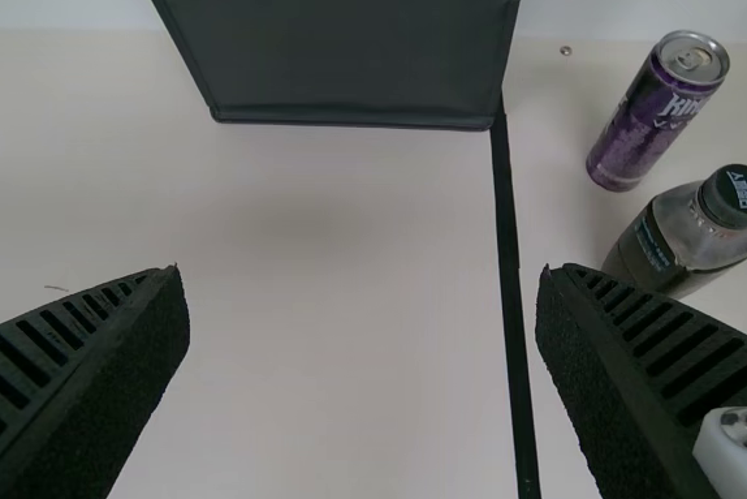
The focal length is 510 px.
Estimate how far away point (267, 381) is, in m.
0.42
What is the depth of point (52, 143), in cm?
51.9
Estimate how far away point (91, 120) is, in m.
0.53
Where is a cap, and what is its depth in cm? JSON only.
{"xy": [738, 196], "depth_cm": 31.5}
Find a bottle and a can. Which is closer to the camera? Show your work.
Bottle: pixel (694, 231), depth ≈ 33.8 cm
Can: pixel (686, 68), depth ≈ 37.8 cm
Compare the depths: 33.8 < 37.8
Answer: bottle
